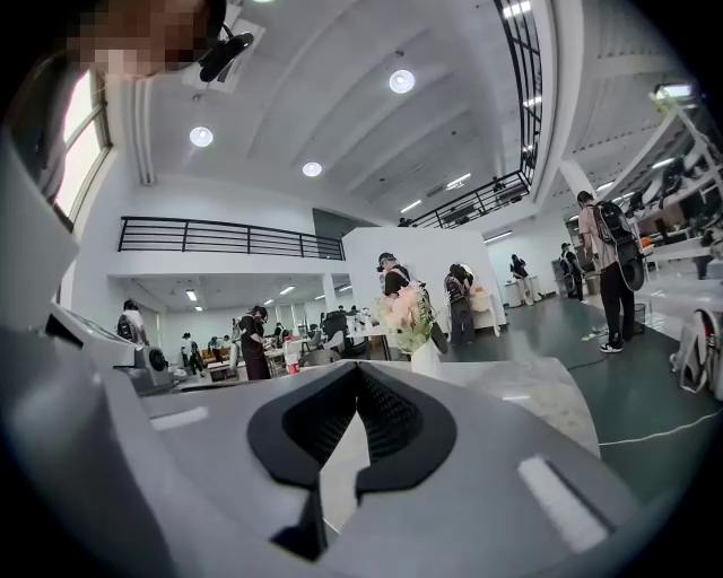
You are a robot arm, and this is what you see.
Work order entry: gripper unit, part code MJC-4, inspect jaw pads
In this image, is the surface at [217, 329] over 11 m away from the camera? (yes/no)
No.
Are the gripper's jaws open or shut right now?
Partly open, with the tips together
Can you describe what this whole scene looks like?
This is a fisheye view of a large white indoor hall with round ceiling lights, a green floor and an upper level with black railings. Several people, some wearing backpack-like gear, stand around at tables and workstations. Dark gripper jaws and a pale grey body fill the foreground, with a bunch of pale flowers just beyond.
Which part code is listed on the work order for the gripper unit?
The part code listed is MJC-4.
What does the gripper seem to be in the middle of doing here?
No clear task is visible, as the gripper holds nothing obvious and just faces a table with flowers on it.
When you look at this picture and think about how far things are from the camera, which would you say is nearer, the surface at [331, 307] or the vase @ [425, 359]?
vase @ [425, 359]
